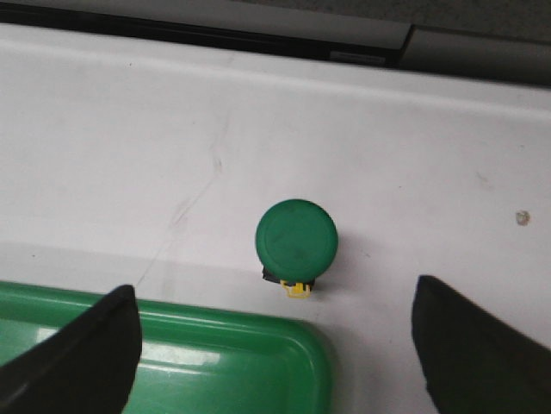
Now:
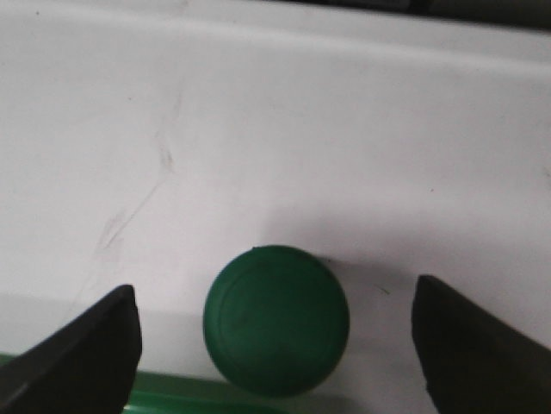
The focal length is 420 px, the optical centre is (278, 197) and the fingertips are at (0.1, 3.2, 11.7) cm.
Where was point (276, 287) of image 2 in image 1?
[296, 220]
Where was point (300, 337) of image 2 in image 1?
[310, 246]
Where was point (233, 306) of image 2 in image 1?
[273, 231]
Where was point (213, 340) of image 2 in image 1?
[262, 249]
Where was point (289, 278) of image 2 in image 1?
[304, 215]
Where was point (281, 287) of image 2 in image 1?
[299, 220]
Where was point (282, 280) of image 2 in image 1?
[300, 216]
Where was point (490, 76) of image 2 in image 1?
[441, 110]
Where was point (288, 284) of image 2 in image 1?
[303, 218]
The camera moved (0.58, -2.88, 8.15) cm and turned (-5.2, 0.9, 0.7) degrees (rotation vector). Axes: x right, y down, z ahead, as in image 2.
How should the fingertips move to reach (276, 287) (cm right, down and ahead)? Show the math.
Same point in image 1: (296, 220)
Lens distortion: small
With the camera's turn undone = (296, 220) rotated by (5.2, -0.9, -0.7) degrees = (289, 182)
Shift in y = 182 - 287 = -105 px
Pixels from centre = 182 - 197 = -15 px
Depth = (focal length · move down - pixels from centre · move ahead) / shift = (420 · (-2.88) - (-15) · 8.15) / (-105) = (-1209.6 - (-122.25)) / (-105) = -1087.35 / (-105) = 10.4 cm
Right of the camera = (x - centre x) · depth / focal length = (276 - 278) · 10.4 / 420 = 0.0 cm
Down from the camera = (y - centre y) · depth / focal length = (287 - 197) · 10.4 / 420 = 2.2 cm
Offset = (right, down, depth) - fingertips = (0.0, 2.2, 10.4) - (0.1, 3.2, 11.7) = (-0.1, -1.0, -1.3) cm
Between the fingers? maybe
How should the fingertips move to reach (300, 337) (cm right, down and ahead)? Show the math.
Same point in image 1: (310, 246)
Lens distortion: small
With the camera's turn undone = (310, 246) rotated by (5.2, -0.9, -0.7) degrees = (304, 207)
Shift in y = 207 - 337 = -130 px
Pixels from centre = 207 - 197 = 10 px
Depth = (focal length · move down - pixels from centre · move ahead) / shift = (420 · (-2.88) - 10 · 8.15) / (-130) = (-1209.6 - 81.5) / (-130) = -1291.1 / (-130) = 9.9 cm
Right of the camera = (x - centre x) · depth / focal length = (300 - 278) · 9.9 / 420 = 0.5 cm
Down from the camera = (y - centre y) · depth / focal length = (337 - 197) · 9.9 / 420 = 3.3 cm
Offset = (right, down, depth) - fingertips = (0.5, 3.3, 9.9) - (0.1, 3.2, 11.7) = (0.4, 0.1, -1.8) cm
Between the fingers? yes
